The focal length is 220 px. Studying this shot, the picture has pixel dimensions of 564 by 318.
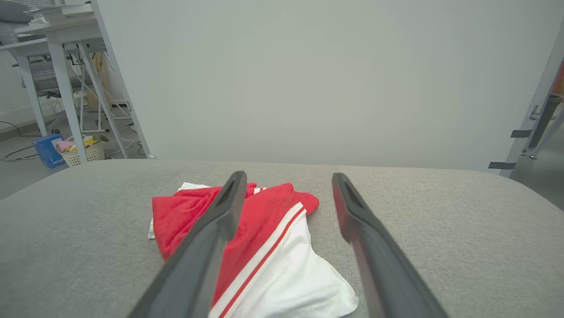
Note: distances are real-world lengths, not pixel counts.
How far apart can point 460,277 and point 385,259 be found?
239 mm

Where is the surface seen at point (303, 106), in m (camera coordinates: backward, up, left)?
(-0.617, 0.147, -0.063)

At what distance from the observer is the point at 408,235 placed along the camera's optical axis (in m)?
0.271

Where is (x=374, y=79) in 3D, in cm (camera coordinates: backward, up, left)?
(-54.4, 19.9, -23.6)

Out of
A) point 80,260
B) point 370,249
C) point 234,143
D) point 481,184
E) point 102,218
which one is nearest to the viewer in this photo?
point 370,249

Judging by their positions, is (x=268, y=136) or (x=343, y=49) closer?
(x=343, y=49)

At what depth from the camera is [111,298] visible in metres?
0.220

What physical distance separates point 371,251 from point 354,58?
562mm

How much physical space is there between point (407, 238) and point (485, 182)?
249 millimetres

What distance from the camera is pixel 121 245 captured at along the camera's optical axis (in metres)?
0.280

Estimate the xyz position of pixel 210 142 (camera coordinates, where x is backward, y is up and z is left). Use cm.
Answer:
(-75.7, 5.4, 24.8)

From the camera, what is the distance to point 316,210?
32.1 cm

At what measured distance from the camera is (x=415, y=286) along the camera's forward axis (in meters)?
0.054

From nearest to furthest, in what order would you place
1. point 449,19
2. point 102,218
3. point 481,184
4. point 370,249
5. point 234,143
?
point 370,249 → point 102,218 → point 481,184 → point 449,19 → point 234,143

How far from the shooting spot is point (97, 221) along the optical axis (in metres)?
0.326

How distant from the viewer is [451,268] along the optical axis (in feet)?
0.745

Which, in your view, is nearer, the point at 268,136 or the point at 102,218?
the point at 102,218

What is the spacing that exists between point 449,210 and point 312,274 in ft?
0.768

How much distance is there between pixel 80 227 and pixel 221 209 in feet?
1.230

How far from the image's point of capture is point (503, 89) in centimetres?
48.9

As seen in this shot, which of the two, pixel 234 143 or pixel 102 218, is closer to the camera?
pixel 102 218

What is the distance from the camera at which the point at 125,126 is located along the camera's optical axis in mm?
2155

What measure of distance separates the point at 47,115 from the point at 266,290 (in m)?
3.263
